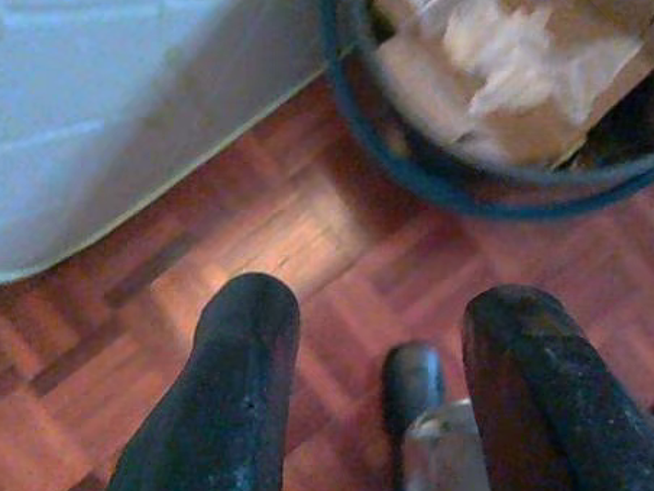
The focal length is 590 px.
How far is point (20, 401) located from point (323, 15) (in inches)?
19.38

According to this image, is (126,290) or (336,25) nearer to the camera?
(336,25)

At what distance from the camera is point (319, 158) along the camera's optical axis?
2.092 ft

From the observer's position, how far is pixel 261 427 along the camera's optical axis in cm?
6.3

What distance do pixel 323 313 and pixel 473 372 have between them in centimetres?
51.7

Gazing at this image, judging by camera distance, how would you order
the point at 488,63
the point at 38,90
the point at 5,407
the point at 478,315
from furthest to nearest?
the point at 5,407 → the point at 488,63 → the point at 38,90 → the point at 478,315

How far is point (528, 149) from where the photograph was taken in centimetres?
44.2

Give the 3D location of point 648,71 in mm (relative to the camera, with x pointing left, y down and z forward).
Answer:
(-251, -135, 453)

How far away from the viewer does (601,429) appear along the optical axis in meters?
0.060

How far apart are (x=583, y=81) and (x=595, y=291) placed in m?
0.250

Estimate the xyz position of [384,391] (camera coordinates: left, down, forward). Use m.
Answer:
(-0.059, 0.152, 0.594)

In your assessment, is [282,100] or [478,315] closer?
[478,315]

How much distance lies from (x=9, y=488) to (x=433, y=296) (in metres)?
0.480

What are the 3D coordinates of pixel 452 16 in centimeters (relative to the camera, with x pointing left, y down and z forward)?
(-9.3, -17.0, 43.9)

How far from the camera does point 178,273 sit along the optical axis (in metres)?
0.620

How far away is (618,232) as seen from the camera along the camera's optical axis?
596 millimetres

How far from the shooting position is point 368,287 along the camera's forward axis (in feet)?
2.017

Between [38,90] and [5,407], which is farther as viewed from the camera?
[5,407]

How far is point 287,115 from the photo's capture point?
641 mm

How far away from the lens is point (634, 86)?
0.453 metres

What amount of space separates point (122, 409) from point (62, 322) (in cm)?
11.2

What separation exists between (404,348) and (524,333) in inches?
20.87

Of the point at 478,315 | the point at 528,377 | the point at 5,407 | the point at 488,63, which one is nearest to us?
the point at 528,377
